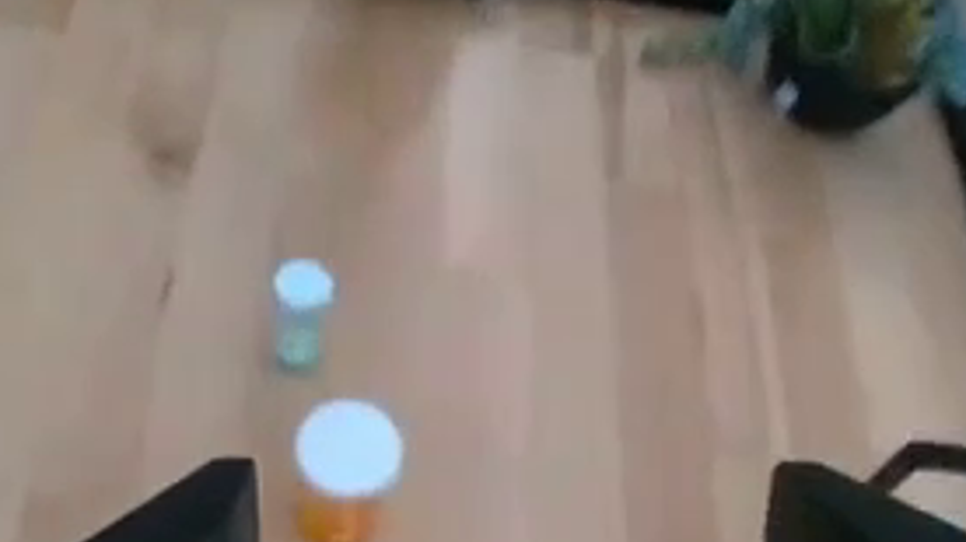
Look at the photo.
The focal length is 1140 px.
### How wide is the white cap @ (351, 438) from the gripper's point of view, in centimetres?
4.4 centimetres

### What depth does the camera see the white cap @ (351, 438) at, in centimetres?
48.2 centimetres

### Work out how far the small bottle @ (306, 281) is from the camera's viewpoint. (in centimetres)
53.2 centimetres

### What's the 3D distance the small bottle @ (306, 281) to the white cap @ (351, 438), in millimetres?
87 millimetres

